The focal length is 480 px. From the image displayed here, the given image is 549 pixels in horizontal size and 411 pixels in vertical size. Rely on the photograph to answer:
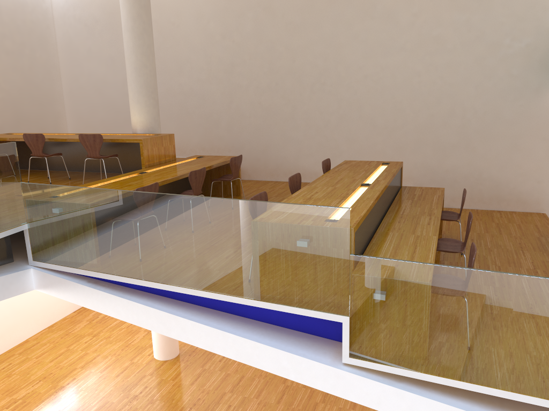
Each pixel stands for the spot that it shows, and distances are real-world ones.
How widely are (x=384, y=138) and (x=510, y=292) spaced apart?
501cm

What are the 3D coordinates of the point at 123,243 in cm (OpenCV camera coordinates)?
(-129, 33, 404)

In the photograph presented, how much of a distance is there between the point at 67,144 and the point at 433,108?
5.72 meters

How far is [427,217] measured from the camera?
464cm

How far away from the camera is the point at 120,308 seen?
416 cm

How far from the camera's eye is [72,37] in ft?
30.1

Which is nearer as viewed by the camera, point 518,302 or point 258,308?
point 518,302

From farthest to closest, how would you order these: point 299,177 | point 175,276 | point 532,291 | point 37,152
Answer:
point 37,152 > point 299,177 > point 175,276 > point 532,291

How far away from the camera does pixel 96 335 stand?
913 cm

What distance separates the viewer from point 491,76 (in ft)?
22.3

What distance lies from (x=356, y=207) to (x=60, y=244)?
271 centimetres

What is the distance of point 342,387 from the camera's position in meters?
3.36

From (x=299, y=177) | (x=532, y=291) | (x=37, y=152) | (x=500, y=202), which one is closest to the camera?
(x=532, y=291)

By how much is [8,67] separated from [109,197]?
597cm

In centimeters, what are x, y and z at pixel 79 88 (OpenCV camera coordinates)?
(-386, -232, 940)

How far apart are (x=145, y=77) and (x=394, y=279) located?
5.20 meters

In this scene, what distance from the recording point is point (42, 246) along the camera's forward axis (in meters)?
4.49

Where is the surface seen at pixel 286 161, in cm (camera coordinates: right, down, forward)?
(21, -75, 821)

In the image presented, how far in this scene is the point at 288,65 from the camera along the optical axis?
308 inches

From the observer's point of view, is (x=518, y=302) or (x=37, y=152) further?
(x=37, y=152)

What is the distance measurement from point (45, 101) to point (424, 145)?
706cm

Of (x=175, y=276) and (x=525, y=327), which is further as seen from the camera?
(x=175, y=276)

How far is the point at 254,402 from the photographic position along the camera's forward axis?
679 cm
